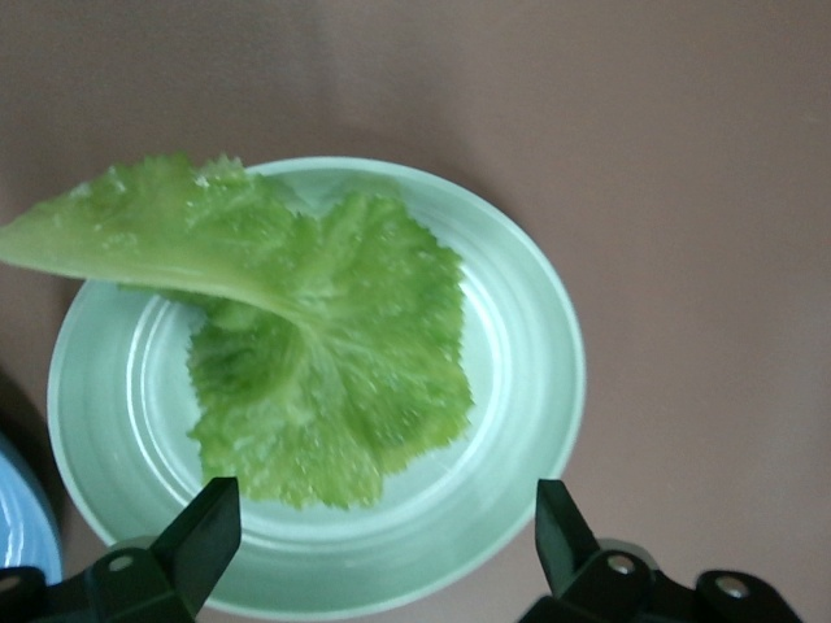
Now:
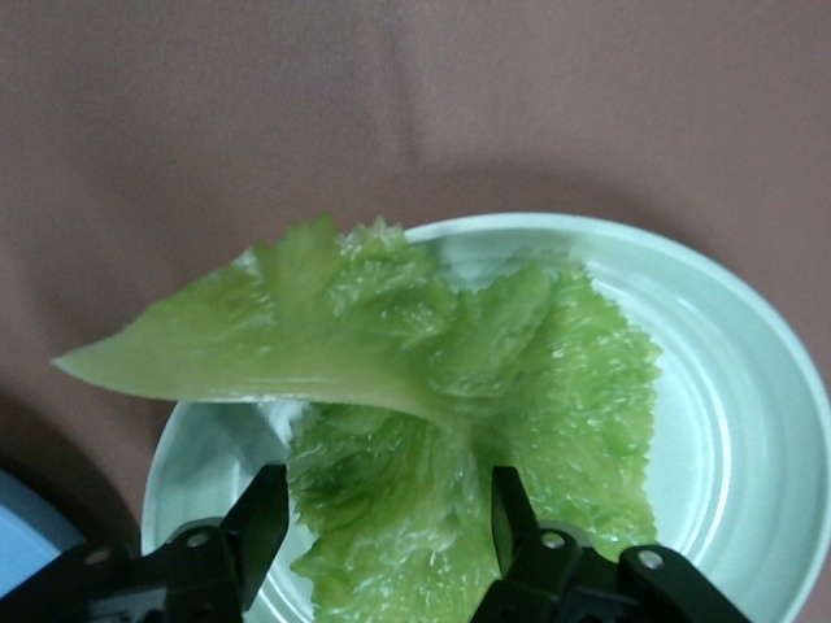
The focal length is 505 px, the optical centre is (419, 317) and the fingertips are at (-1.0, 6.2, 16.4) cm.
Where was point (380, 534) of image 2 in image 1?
[249, 406]
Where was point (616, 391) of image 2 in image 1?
[434, 294]
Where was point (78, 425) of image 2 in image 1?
out of view
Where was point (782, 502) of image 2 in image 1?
[557, 375]
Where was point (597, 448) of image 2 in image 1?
[425, 339]
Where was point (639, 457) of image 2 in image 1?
[455, 343]
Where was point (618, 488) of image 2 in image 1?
[444, 367]
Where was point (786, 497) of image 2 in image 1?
[559, 371]
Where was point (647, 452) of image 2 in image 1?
[460, 338]
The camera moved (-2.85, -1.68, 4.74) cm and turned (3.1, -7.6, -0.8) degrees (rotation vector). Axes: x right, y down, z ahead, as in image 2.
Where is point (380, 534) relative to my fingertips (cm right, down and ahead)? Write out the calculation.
In image 1: (249, 406)
Lens distortion: small
Without the rotation = (249, 406) rotated by (-3.1, 7.6, 0.8) degrees = (318, 429)
Parallax in y = 429 - 534 = -105 px
Pixels from centre = 429 - 317 = 112 px
Depth = (focal length × move down - pixels from centre × move ahead) / parallax = (505 × (-1.68) - 112 × 4.74) / (-105) = (-848.4 - 530.88) / (-105) = -1379.28 / (-105) = 13.1 cm
Right of the camera = (x - centre x) × depth / focal length = (380 - 419) × 13.1 / 505 = -1.0 cm
Down from the camera = (y - centre y) × depth / focal length = (534 - 317) × 13.1 / 505 = 5.6 cm
Offset = (right, down, depth) - fingertips = (-1.0, 5.6, 13.1) - (-1.0, 6.2, 16.4) = (0.0, -0.6, -3.3) cm
Between the fingers? maybe
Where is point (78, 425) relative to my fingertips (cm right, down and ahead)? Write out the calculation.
In image 1: out of view, so can't triangulate
Depth ≈ 15.3 cm
Right of the camera ≈ -10.5 cm
Down from the camera ≈ 3.3 cm
Offset = (right, down, depth) - fingertips = (-10.5, 3.3, 15.3) - (-1.0, 6.2, 16.4) = (-9.5, -2.9, -1.1) cm
Between the fingers? no
